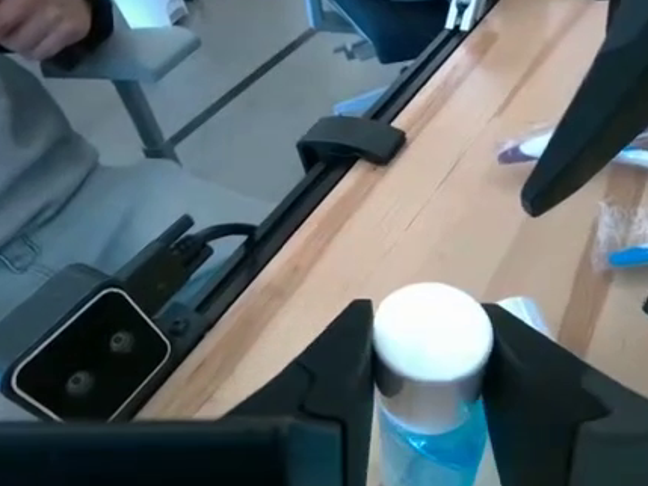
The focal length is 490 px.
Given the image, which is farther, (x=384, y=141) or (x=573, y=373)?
(x=384, y=141)

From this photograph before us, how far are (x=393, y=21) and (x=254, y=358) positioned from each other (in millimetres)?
1101

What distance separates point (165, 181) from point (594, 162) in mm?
623

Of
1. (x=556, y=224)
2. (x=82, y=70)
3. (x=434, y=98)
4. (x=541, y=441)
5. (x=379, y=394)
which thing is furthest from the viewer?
(x=82, y=70)

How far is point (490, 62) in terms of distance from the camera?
31.1 cm

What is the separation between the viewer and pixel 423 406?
8.9cm

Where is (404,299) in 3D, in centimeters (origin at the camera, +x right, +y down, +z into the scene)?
(1.6, 1.1, 9.4)

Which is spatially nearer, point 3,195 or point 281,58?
point 3,195

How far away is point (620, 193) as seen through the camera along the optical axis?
8.24 inches

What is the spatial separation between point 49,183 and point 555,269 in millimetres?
619

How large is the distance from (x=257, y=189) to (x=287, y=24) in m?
1.260

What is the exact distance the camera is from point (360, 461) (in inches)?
2.94

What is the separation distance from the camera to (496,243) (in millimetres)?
210

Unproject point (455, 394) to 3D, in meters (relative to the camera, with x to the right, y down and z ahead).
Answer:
(0.024, 0.027, 0.085)

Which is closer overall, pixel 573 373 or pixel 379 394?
pixel 573 373

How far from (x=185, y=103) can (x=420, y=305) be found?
2.261 meters

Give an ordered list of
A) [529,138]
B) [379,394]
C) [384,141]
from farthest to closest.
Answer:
[384,141]
[529,138]
[379,394]

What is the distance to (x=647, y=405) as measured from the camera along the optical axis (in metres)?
0.058

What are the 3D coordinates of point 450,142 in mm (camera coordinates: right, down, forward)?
(71, -56, 265)

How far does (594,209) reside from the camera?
208 millimetres

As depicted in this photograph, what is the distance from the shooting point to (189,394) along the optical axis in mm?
200

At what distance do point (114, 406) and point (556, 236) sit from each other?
0.622ft

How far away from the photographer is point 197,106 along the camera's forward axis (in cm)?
213.5
